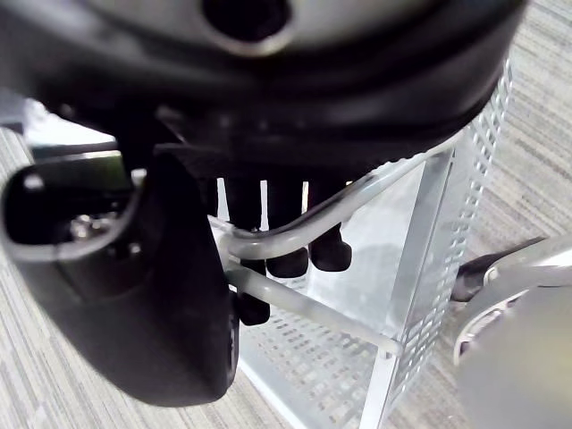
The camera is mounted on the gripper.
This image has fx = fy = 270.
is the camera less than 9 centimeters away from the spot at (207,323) Yes.
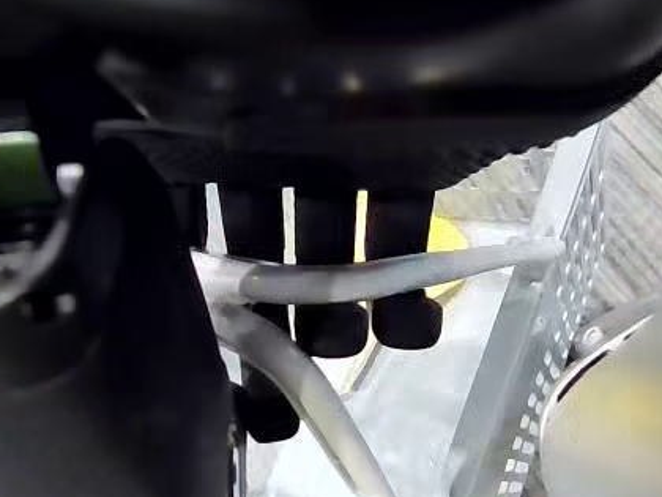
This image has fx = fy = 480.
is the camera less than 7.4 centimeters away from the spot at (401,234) No.
